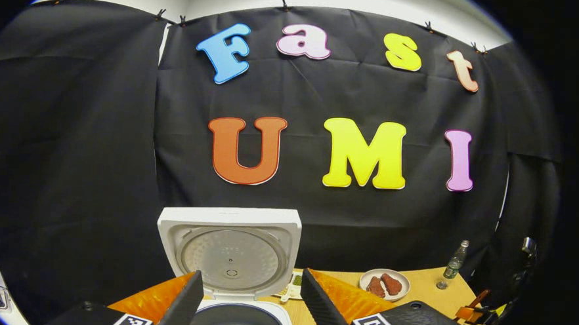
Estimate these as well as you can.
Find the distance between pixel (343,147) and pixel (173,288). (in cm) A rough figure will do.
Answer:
77 cm.
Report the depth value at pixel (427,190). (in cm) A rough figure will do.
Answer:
72 cm.
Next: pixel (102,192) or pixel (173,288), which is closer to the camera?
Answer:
Pixel (173,288).
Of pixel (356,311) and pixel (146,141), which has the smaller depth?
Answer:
Pixel (356,311).
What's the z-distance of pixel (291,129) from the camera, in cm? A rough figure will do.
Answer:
81 cm.
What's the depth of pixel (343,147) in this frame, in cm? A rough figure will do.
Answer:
79 cm.
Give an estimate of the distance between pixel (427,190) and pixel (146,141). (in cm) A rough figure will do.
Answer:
119 cm.
